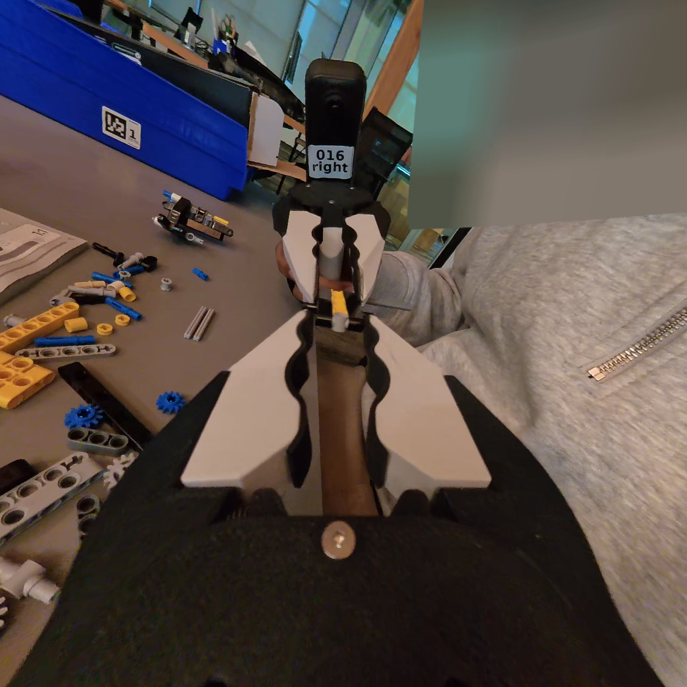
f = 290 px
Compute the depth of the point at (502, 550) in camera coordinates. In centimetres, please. The point at (502, 550) sits about 4.9 cm away.
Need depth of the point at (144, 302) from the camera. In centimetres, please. Somewhere near 21.4 cm.
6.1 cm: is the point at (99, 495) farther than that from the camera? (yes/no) Yes
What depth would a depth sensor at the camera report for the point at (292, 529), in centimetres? 5.2 cm.
